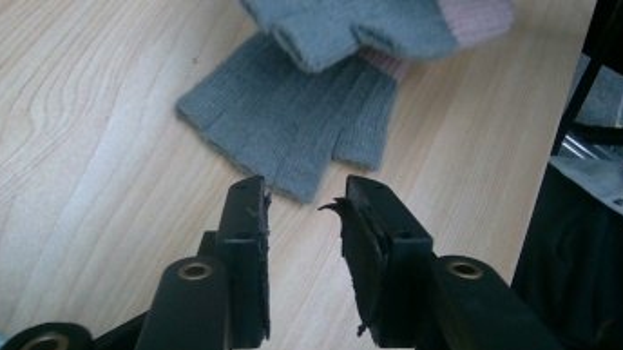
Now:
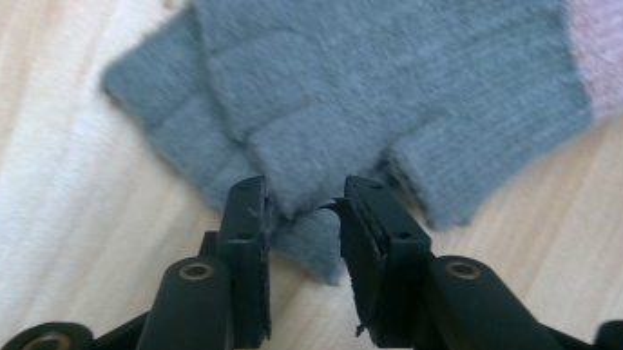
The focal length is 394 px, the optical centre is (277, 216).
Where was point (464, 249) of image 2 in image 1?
hidden
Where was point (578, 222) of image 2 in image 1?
[425, 182]
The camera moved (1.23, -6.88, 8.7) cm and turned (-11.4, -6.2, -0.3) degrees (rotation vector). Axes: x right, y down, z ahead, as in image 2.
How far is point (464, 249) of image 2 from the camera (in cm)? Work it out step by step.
Same point in image 1: hidden, so can't triangulate
Depth by eye ≈ 13.0 cm
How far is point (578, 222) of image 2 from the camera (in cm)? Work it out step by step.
Same point in image 1: (425, 182)
Lens distortion: small
With the camera's turn undone = (425, 182) rotated by (11.4, 6.2, 0.3) degrees = (483, 98)
Parallax in y = 98 − 222 = -124 px
Pixels from centre = 98 − 216 = -118 px
Depth = (focal length × move down − pixels from centre × move ahead) ÷ parallax = (394 × (-6.88) − (-118) × 8.7) ÷ (-124) = (-2710.72 − (-1026.6)) ÷ (-124) = -1684.12 ÷ (-124) = 13.6 cm
